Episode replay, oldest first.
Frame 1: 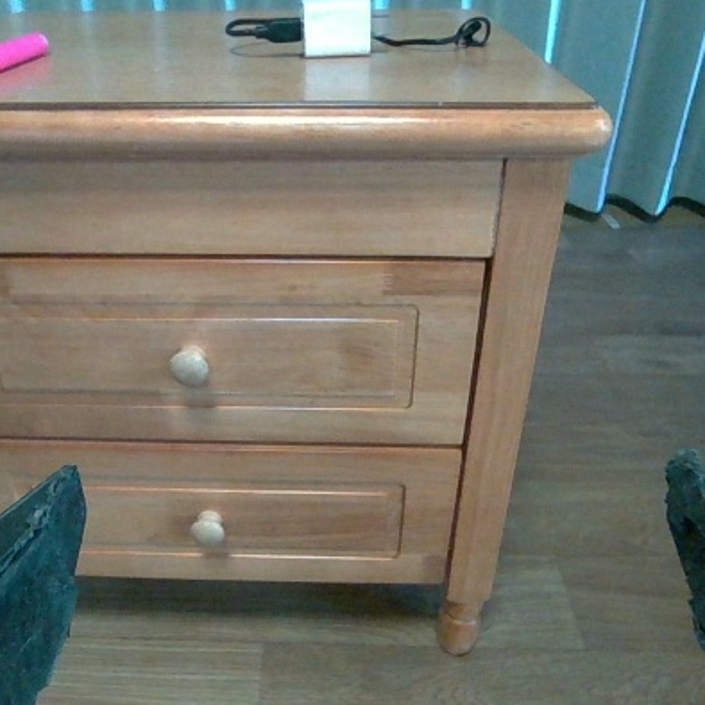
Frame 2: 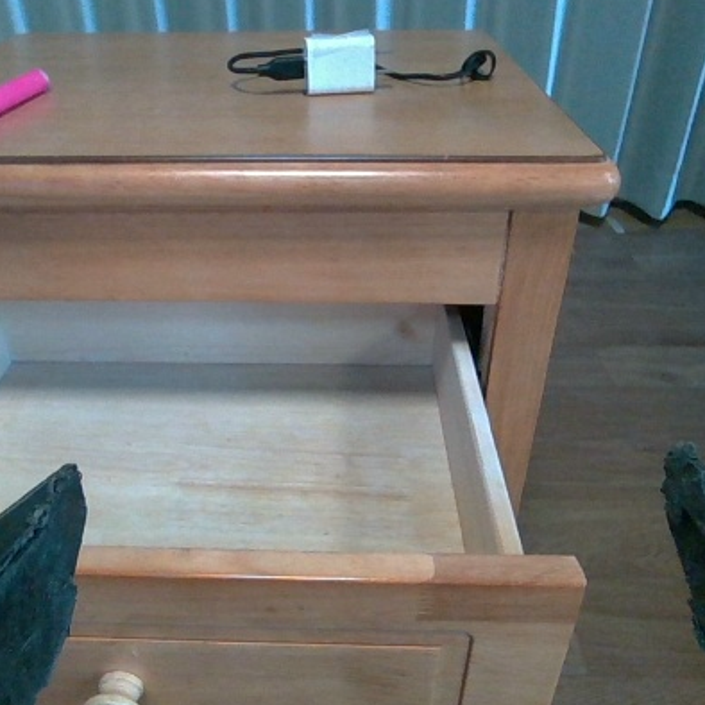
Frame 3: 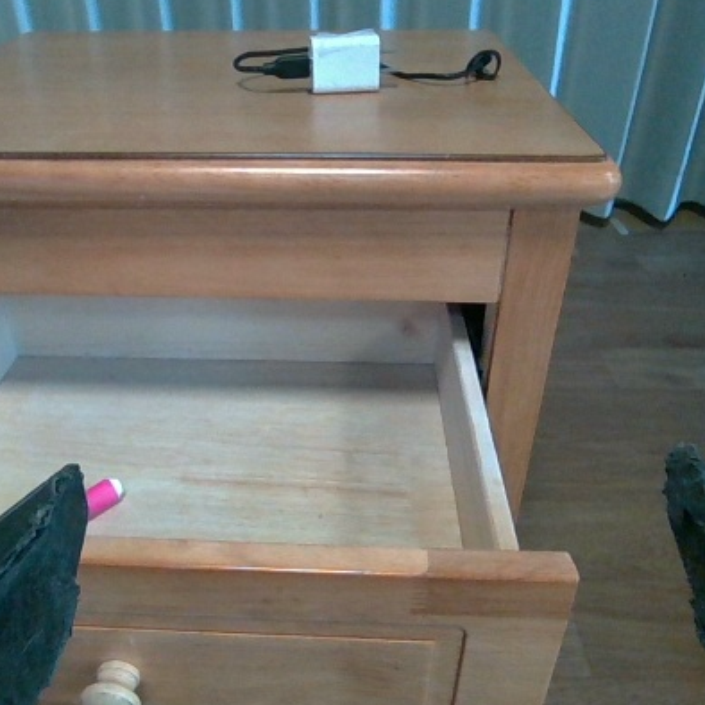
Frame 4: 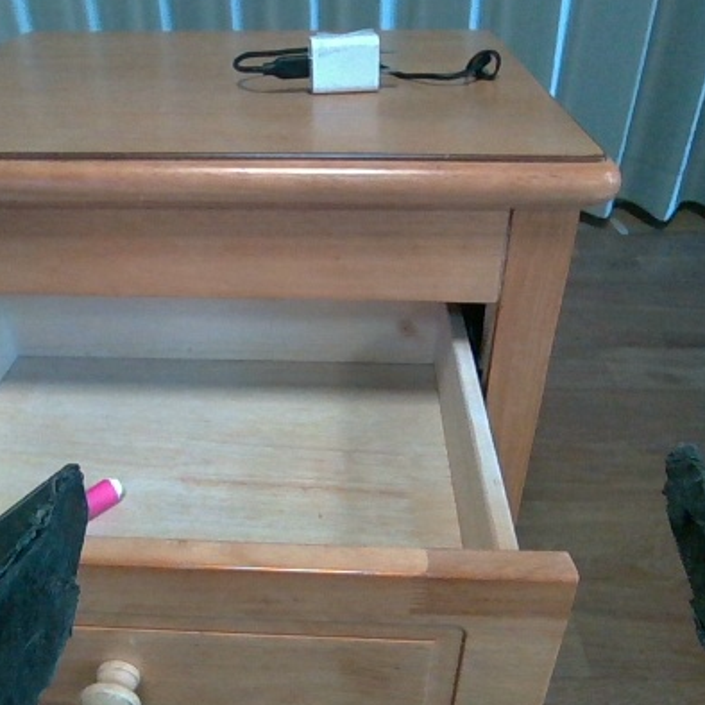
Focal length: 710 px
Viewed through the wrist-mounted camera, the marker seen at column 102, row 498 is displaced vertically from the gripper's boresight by 23.4 cm down.
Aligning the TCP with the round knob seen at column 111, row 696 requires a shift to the left.
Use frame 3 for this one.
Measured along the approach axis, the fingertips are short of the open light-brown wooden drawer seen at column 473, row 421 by 22.9 cm.
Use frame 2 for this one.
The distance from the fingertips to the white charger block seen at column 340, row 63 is 43.2 cm.
